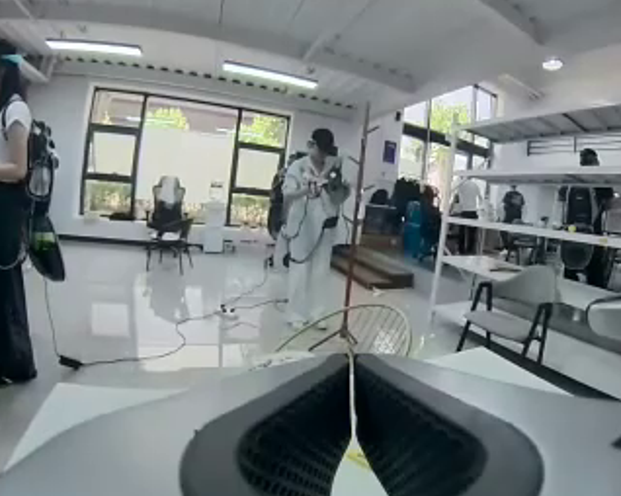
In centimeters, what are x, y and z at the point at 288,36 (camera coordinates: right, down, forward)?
(-32.7, -241.8, 290.0)

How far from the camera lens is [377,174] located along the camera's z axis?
5488 mm

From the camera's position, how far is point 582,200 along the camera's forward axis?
2.079m

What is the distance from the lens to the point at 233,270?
3.869 m

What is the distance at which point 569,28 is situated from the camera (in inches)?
60.29

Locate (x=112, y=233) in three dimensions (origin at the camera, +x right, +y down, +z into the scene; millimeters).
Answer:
(-3177, -170, 4383)

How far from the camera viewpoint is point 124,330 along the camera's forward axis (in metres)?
2.057

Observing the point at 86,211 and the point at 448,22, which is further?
the point at 86,211

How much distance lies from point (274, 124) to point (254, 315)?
3562 millimetres

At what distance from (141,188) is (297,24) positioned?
352.4 cm

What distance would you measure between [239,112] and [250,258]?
247.5cm

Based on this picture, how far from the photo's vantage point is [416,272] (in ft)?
13.499

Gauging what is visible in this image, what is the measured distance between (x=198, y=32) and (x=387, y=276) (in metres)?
3.767

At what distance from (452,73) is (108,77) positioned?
5.154 meters

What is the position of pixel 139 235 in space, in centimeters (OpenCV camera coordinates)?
(-273.9, -15.6, 450.0)

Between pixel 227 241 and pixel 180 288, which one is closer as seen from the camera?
pixel 180 288

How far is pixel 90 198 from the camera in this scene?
14.304ft

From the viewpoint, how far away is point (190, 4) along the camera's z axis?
2.374m

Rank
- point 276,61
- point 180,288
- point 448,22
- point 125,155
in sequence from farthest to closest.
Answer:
point 125,155 > point 276,61 > point 180,288 > point 448,22

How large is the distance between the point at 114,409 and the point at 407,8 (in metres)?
3.145

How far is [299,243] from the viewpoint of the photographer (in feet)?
7.451

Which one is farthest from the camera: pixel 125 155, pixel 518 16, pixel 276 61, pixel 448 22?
pixel 125 155
